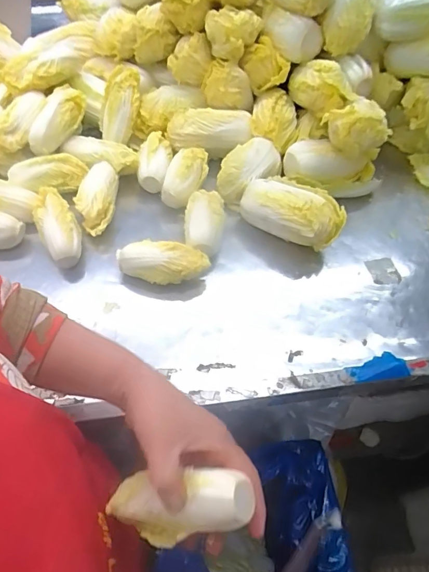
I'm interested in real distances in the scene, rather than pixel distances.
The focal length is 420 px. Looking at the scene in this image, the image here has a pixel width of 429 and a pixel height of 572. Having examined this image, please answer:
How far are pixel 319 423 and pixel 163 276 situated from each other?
0.529 meters

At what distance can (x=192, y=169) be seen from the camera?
63.4 cm

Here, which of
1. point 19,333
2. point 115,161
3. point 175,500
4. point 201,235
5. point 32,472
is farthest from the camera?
point 115,161

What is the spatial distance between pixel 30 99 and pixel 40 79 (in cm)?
3.1

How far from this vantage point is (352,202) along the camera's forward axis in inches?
26.72

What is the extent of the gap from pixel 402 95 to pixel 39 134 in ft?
1.858

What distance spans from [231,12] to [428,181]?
405 millimetres

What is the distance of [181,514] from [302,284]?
0.377 meters

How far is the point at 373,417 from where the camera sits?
95.8cm

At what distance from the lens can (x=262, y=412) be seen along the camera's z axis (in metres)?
0.851

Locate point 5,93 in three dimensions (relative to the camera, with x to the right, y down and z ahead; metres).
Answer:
(-0.331, -0.301, 0.674)

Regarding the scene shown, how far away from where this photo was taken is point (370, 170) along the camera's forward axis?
27.28 inches

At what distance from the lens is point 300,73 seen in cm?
67.6

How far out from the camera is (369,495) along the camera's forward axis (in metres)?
1.175

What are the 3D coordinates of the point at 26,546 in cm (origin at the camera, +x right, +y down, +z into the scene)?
(-8.9, 12.4, 18.2)

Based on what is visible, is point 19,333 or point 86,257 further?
point 86,257

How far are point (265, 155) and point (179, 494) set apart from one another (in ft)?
1.716

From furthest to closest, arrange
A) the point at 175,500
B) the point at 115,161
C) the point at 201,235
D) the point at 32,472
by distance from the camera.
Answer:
the point at 115,161, the point at 201,235, the point at 175,500, the point at 32,472

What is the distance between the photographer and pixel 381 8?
65.1 centimetres

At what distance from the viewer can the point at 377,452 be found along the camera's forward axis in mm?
1020

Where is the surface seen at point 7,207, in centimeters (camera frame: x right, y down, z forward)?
(-28.2, -10.5, 56.4)

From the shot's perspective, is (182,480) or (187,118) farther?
(187,118)
